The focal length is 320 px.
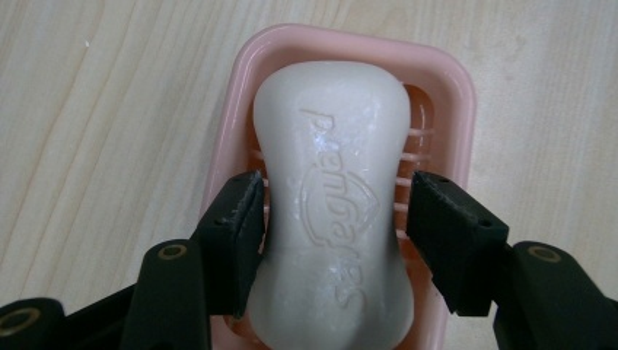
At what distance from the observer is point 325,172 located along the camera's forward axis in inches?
3.53

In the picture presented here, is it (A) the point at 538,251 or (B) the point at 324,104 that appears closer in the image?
(A) the point at 538,251

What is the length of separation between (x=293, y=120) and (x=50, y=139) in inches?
4.78

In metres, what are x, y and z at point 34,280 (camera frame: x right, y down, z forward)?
(-0.118, 0.045, 0.135)

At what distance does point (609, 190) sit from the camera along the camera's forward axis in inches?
5.31

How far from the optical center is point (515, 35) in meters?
0.141

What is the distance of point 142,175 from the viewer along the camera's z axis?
0.138 metres

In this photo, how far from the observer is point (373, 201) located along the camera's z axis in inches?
3.52

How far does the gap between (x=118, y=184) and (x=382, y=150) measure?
0.115 metres

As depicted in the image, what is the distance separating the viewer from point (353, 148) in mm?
90

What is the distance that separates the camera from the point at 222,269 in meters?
0.069

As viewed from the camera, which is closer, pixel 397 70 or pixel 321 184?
pixel 321 184

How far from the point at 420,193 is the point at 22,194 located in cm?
16.5

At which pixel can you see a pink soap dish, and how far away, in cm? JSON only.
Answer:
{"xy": [451, 94], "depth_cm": 10.8}

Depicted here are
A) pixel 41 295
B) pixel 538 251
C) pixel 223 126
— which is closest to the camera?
pixel 538 251

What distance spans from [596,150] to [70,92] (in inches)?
9.22

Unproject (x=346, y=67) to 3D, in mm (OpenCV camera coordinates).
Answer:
(11, -33, 96)

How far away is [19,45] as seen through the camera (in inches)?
5.65
